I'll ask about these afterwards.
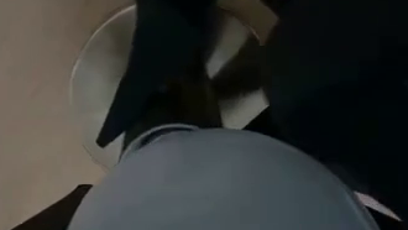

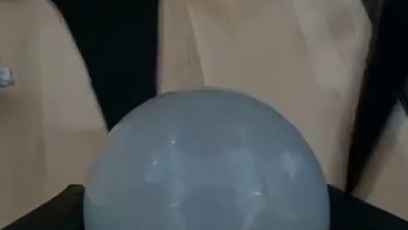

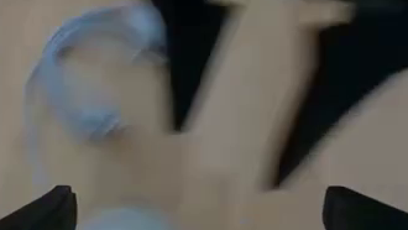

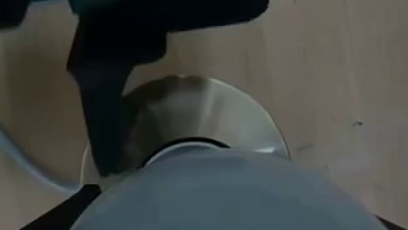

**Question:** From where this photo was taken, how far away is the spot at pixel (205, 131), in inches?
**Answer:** Roughly 7.4 inches

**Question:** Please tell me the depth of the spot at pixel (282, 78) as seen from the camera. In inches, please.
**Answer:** Roughly 8.0 inches

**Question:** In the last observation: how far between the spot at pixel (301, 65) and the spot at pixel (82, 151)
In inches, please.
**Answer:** Roughly 4.6 inches

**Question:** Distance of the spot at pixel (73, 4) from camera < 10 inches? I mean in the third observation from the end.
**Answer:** Yes

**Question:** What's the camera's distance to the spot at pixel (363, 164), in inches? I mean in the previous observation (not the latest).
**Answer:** Roughly 15.8 inches

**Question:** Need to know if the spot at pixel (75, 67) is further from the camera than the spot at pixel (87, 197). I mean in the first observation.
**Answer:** Yes

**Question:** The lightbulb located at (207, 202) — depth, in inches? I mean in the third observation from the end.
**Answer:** Roughly 3.1 inches

